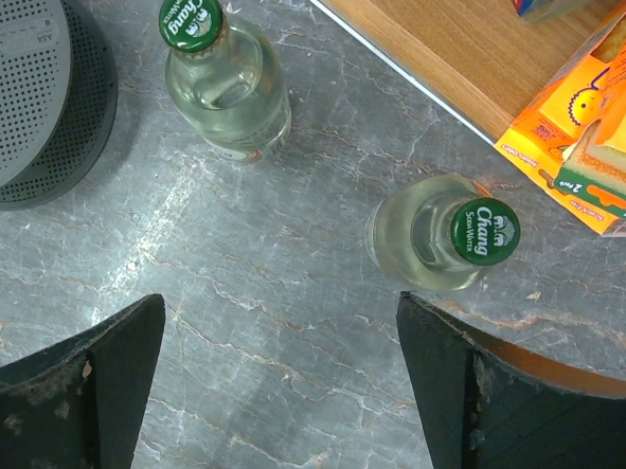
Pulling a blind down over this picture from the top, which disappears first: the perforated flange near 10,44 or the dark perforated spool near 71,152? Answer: The perforated flange.
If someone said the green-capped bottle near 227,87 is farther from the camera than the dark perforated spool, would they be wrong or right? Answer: Wrong.
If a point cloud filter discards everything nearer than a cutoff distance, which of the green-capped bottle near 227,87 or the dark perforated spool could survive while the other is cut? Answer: The dark perforated spool.
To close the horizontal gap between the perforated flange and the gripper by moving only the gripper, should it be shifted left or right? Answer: Left.
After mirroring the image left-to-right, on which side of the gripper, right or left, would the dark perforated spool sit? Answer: Right.
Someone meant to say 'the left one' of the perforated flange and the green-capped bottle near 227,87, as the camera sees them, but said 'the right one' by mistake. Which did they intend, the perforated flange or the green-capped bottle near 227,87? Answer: The perforated flange.
